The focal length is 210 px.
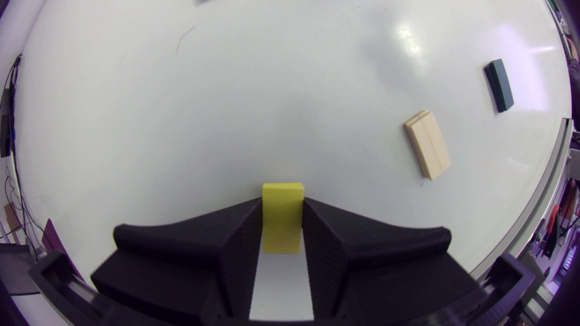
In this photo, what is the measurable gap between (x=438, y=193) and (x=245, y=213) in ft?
0.423

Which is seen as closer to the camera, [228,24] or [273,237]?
[228,24]

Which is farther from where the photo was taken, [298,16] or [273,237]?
[273,237]

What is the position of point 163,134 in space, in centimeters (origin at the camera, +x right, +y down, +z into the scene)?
(-7.8, -0.9, 12.1)

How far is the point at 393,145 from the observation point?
0.363 ft

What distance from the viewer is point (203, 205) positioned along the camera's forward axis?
0.408ft

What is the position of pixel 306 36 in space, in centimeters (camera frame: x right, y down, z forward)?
(1.5, -6.5, 10.7)

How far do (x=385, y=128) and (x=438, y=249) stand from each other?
8.1cm

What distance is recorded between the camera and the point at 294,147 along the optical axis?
115mm

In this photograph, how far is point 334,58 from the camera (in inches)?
4.23

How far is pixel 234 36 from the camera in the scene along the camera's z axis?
110mm

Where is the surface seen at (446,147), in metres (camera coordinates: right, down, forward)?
(0.113, -0.001, 0.107)

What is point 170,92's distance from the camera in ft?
0.384

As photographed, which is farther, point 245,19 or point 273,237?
point 273,237

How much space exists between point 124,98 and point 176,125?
0.190ft

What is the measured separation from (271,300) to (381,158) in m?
0.134

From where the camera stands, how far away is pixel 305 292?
12.8cm

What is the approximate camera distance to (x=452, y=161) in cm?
10.8

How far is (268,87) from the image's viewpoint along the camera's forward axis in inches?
4.43

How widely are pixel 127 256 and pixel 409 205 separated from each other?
0.150m

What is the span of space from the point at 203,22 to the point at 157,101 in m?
0.061
